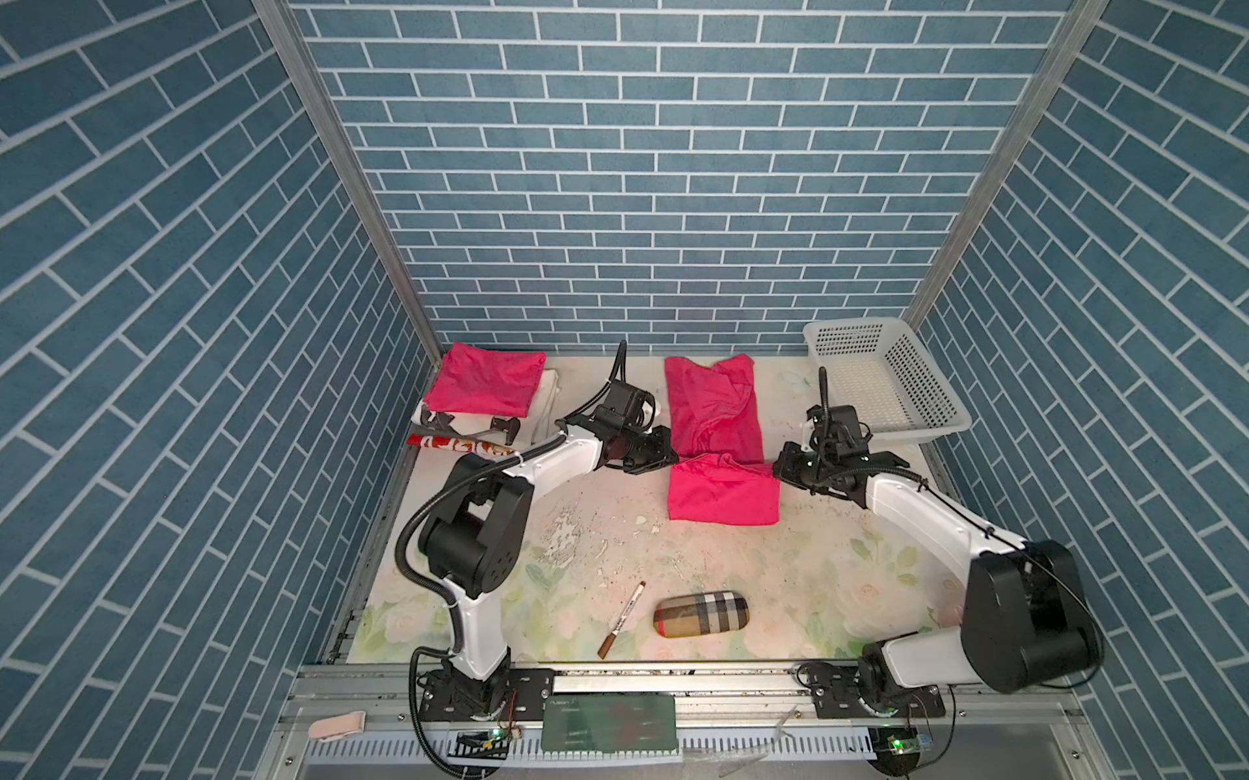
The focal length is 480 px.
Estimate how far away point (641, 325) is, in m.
1.20
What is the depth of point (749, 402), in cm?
112.2
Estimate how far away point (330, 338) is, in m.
0.85
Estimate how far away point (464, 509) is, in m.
0.56
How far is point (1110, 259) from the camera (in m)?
0.69
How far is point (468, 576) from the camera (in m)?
0.50
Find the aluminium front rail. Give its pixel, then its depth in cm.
(327, 721), 70.2 cm
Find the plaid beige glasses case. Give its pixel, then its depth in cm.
(710, 612), 80.0 cm
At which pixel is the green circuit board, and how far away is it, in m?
(581, 723), 0.711 m
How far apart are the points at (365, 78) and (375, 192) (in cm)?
20.5
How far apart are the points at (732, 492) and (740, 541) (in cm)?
9.7
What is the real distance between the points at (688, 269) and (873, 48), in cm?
49.2
